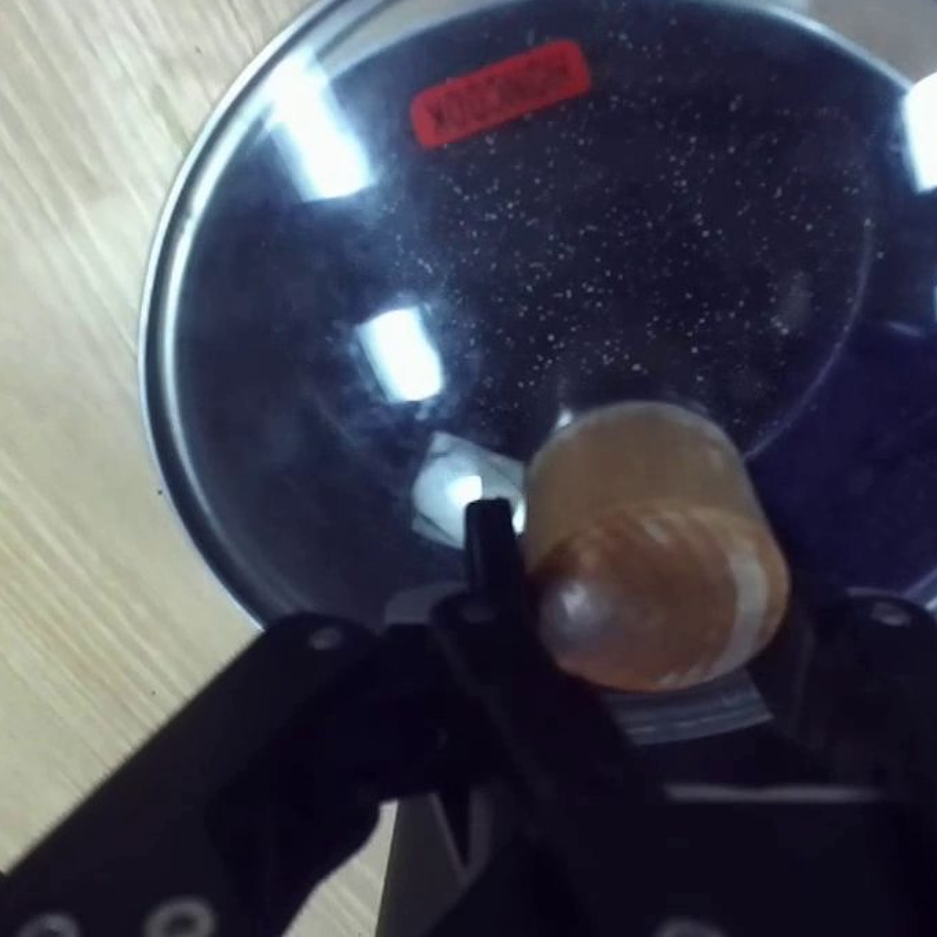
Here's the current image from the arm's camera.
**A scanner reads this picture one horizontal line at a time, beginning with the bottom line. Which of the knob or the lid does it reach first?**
The knob.

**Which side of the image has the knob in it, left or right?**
Right.

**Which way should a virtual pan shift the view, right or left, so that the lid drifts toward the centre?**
Right.

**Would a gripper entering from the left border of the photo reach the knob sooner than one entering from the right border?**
No.

